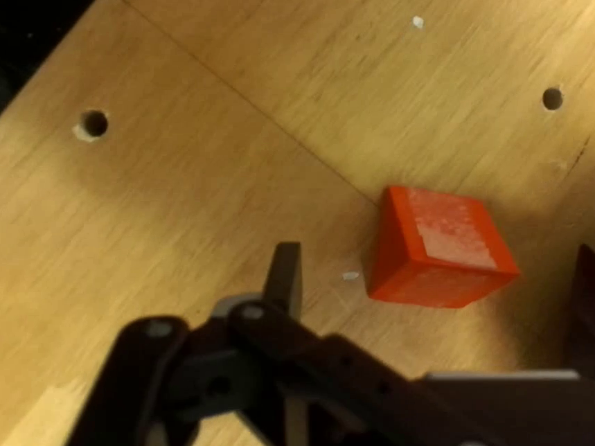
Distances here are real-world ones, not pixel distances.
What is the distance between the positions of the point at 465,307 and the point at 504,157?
0.063 m

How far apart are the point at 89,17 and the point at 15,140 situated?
48 millimetres

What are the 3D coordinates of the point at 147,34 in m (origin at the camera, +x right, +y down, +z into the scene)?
(-0.051, -0.065, 0.181)

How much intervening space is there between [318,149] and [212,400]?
4.10 inches

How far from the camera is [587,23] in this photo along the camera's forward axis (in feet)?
0.640

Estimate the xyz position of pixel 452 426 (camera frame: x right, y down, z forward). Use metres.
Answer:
(0.022, 0.029, 0.071)

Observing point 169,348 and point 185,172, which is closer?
point 169,348

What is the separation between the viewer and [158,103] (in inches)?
7.26

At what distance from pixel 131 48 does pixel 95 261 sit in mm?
75

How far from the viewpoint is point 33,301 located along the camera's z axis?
0.189 meters

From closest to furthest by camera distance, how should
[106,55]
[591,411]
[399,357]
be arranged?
[591,411] < [106,55] < [399,357]

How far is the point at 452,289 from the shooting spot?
0.177m

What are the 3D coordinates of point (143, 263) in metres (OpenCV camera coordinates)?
(-0.055, 0.015, 0.190)

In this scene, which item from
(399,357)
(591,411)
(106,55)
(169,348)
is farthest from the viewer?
(399,357)

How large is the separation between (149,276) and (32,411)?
0.063 m

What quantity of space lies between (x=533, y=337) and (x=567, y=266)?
34 mm

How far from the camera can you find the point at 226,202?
0.190 metres

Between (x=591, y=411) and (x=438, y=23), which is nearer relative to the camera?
(x=591, y=411)

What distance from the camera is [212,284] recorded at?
0.194 meters

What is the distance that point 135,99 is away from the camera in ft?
0.602

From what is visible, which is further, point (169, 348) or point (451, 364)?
point (451, 364)

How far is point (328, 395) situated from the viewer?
0.276 ft

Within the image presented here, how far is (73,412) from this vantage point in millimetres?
195
